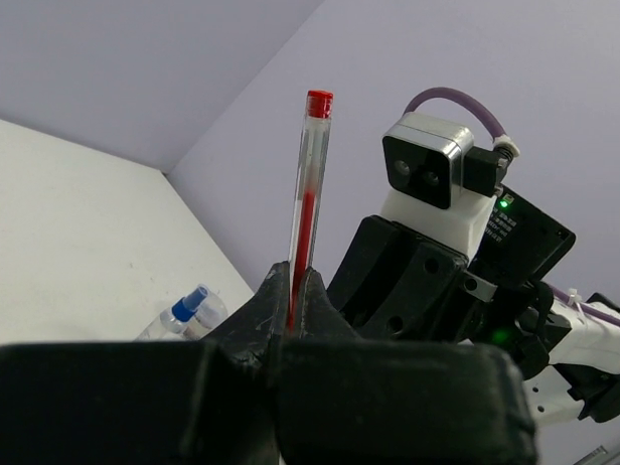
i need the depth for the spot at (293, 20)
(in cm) 86cm or so.
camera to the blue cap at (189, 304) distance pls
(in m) Roughly 0.41m from the viewpoint.
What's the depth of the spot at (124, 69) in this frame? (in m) Approximately 0.69m.
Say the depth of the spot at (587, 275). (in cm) Its depth is about 66cm.
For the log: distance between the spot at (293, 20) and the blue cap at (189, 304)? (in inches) Close to 28in.
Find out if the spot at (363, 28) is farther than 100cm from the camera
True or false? False
